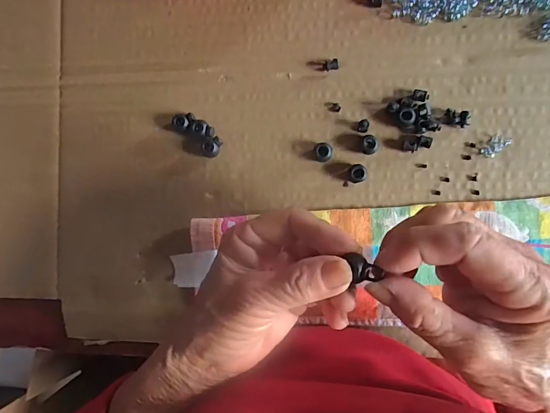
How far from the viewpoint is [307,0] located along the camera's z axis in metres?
0.29

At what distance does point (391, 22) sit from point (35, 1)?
0.32 m

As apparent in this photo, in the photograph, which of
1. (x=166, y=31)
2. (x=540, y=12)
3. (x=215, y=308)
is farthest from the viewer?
(x=166, y=31)

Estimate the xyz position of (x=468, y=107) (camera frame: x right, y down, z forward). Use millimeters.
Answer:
(155, -79, 272)

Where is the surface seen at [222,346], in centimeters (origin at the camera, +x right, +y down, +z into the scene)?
(-2.8, 7.5, 19.3)

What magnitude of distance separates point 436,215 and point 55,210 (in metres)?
0.33

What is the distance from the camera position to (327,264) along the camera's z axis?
0.579ft

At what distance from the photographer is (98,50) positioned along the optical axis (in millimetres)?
329

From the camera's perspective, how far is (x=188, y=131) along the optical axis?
306mm

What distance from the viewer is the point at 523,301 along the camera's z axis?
14.5 centimetres

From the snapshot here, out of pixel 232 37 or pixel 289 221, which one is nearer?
pixel 289 221

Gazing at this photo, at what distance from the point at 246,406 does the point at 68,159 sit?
267mm

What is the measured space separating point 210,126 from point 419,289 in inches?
8.54

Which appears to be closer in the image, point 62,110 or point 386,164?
point 386,164

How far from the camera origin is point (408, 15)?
277mm

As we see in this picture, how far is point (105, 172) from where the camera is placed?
0.33 meters

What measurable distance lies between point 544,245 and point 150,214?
32.4 centimetres

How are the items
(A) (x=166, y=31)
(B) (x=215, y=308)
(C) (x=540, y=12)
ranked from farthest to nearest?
1. (A) (x=166, y=31)
2. (C) (x=540, y=12)
3. (B) (x=215, y=308)

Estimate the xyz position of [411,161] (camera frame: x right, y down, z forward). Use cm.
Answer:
(11.1, -3.6, 28.0)

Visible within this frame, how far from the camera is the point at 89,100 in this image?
331 millimetres

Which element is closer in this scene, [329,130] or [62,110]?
[329,130]

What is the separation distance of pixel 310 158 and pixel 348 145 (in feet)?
0.11

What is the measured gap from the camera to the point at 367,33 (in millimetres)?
284
